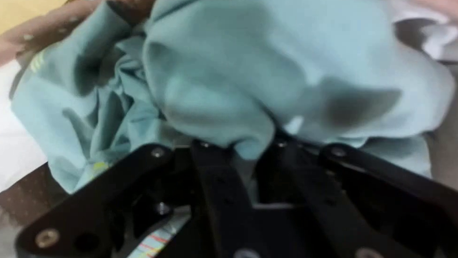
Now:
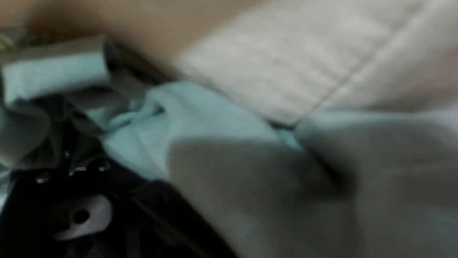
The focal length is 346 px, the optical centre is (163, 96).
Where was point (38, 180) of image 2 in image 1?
on the gripper
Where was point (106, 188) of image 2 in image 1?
on the gripper
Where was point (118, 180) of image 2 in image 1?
on the gripper
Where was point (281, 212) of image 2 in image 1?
on the gripper
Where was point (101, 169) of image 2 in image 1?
on the gripper
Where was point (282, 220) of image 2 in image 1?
on the gripper
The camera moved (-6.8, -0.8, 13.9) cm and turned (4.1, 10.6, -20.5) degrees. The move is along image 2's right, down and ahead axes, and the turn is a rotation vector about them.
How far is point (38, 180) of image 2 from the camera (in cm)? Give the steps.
In image 1: it moves with the camera, so can't triangulate
Depth ≈ 10.4 cm
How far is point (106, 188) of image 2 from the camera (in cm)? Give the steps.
In image 1: it moves with the camera, so can't triangulate
Depth ≈ 10.6 cm
